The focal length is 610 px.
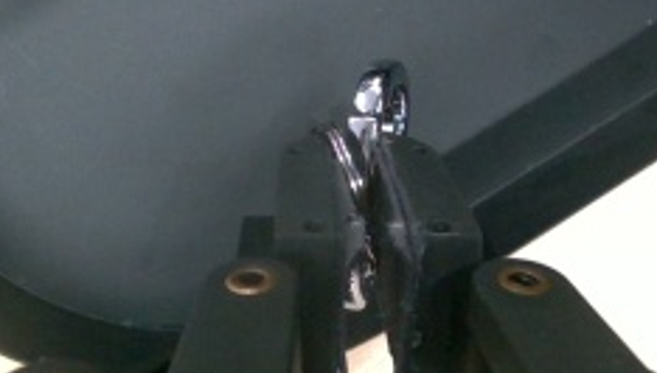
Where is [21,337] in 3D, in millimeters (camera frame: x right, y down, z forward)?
(-63, 31, 123)

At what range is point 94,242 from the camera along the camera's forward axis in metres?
0.14

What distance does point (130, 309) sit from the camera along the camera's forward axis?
5.88 inches

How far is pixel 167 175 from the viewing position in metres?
0.14

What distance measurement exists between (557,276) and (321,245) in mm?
29

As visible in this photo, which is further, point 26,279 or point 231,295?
point 26,279

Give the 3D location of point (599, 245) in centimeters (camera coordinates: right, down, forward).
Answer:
(7.2, 1.6, 16.9)

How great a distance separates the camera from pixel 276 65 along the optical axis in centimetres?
14.5

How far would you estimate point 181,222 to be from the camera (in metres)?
0.15

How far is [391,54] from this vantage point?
14.9cm

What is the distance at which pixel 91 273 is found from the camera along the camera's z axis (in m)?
0.15

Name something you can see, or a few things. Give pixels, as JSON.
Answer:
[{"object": "metal ring", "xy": [380, 107]}]

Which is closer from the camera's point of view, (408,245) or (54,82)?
(408,245)

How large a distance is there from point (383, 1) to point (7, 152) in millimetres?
96

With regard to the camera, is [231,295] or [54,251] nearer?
[231,295]

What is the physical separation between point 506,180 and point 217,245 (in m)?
0.07

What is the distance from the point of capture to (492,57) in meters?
0.15
